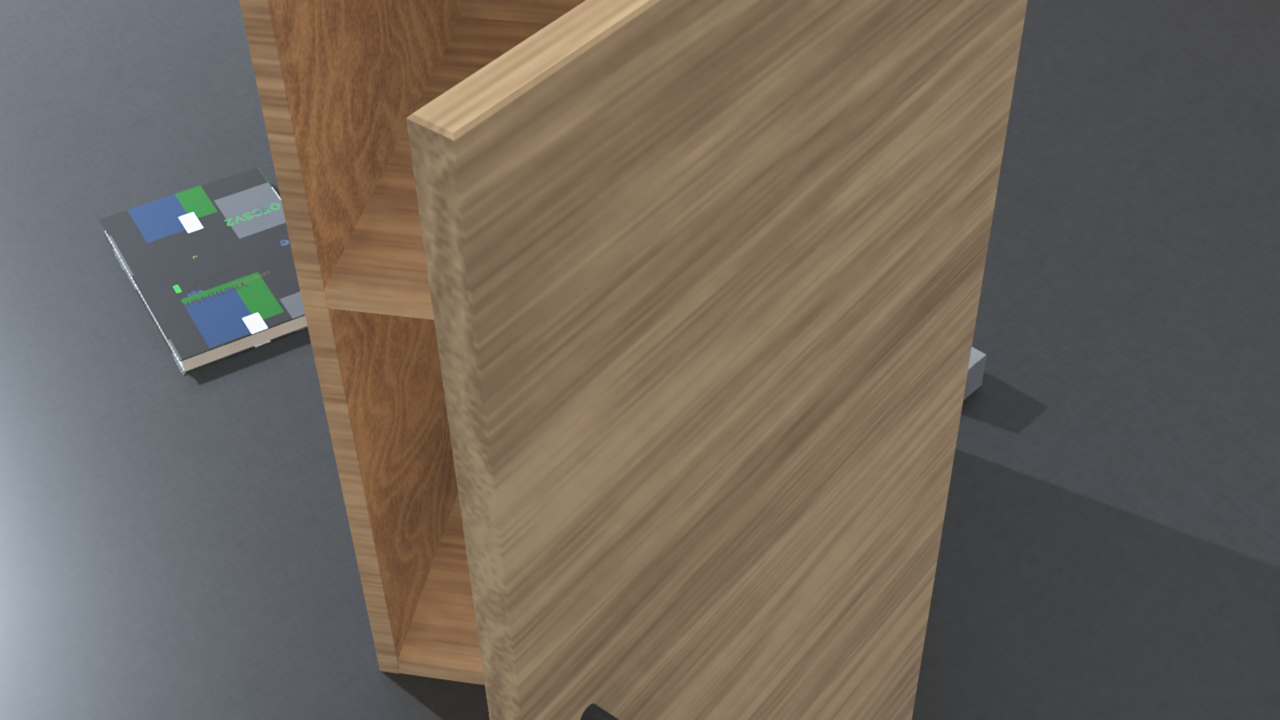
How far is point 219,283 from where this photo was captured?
3.828 feet

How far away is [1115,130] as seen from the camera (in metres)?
1.309

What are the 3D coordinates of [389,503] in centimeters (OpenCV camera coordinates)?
(-13.4, 7.7, 87.1)

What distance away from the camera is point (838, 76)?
47.3 cm

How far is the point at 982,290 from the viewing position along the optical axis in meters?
1.166

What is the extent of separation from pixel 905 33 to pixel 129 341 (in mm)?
786

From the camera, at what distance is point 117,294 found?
3.875ft

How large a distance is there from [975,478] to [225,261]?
558 millimetres

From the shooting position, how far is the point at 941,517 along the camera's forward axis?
745 mm

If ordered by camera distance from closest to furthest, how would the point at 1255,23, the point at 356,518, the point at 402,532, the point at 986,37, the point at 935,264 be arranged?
the point at 986,37, the point at 935,264, the point at 356,518, the point at 402,532, the point at 1255,23

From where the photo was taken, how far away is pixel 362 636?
948 millimetres

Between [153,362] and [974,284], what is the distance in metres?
0.673

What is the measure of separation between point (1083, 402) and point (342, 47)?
58.1 cm

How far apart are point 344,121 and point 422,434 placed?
0.781ft

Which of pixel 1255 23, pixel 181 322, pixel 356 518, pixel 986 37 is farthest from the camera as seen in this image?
pixel 1255 23

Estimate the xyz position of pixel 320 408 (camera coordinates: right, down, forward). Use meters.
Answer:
(-0.214, 0.033, 1.089)

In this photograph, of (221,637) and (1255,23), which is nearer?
(221,637)

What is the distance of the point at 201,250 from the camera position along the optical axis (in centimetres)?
119.5

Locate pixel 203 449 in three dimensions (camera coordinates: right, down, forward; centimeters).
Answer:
(-28.6, 5.9, 106.3)

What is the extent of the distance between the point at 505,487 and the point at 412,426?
0.490 m

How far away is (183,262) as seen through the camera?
1.185 m

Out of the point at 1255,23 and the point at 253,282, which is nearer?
the point at 253,282
